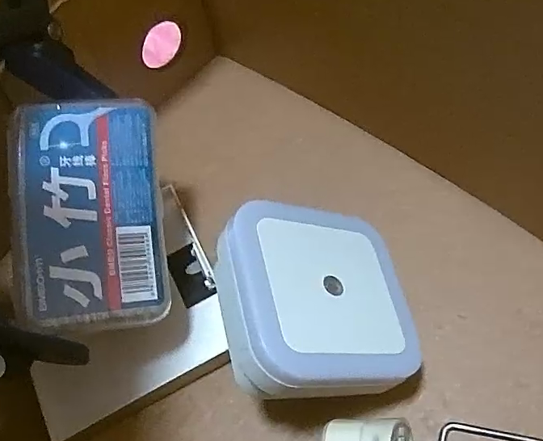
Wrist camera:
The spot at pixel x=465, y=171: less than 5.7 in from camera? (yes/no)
no

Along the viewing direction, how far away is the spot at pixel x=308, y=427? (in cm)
around 21.2 cm

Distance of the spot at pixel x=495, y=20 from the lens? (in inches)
around 6.9 in

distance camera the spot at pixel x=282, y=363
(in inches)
around 6.8 in

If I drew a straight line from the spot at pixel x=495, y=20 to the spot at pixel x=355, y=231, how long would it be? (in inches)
around 3.6 in

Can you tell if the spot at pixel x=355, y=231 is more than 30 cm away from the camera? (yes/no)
no

